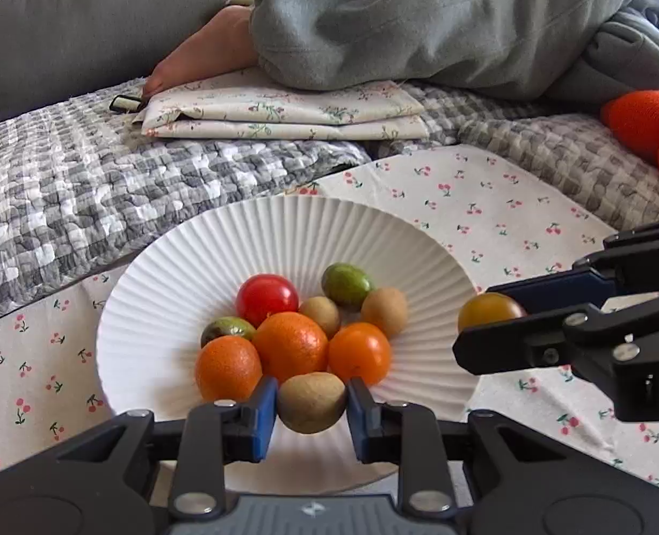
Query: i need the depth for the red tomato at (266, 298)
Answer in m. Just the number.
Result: 0.227
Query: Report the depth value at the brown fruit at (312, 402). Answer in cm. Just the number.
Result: 13.8
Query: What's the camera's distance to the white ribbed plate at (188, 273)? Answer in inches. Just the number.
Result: 9.8
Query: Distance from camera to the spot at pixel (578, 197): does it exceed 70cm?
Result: no
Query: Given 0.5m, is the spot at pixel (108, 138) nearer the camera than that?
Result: yes
